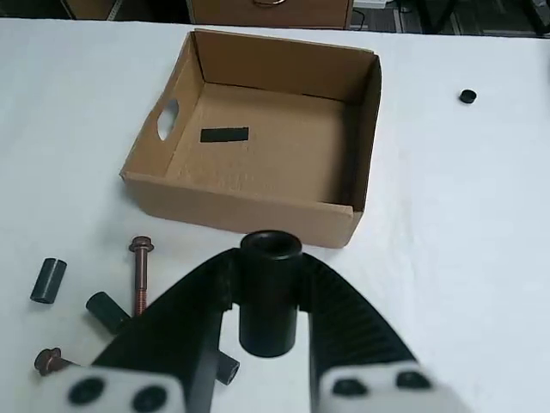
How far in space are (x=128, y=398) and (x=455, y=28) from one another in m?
2.520

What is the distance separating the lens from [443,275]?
33.8 centimetres

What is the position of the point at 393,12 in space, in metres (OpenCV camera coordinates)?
(0.625, -1.097, 2.198)

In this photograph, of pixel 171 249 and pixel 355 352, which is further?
pixel 171 249

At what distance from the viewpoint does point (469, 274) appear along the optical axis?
0.340m

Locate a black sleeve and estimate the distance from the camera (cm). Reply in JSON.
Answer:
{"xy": [268, 292], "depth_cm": 12.8}

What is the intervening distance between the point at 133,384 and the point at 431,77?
490 mm

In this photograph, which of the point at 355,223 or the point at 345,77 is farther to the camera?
the point at 345,77

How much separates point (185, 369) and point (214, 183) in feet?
1.013

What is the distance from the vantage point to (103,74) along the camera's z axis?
46.9 centimetres

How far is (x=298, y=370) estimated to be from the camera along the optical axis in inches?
11.51

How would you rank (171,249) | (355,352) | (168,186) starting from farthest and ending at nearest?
(171,249) → (168,186) → (355,352)

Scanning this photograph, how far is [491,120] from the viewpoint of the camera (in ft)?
1.442

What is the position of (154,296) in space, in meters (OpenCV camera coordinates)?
(-0.107, 0.074, 0.322)

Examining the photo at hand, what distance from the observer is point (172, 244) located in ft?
1.139

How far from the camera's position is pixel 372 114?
0.376 metres

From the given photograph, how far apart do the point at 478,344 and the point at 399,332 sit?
0.204 ft

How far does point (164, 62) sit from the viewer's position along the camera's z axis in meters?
0.481
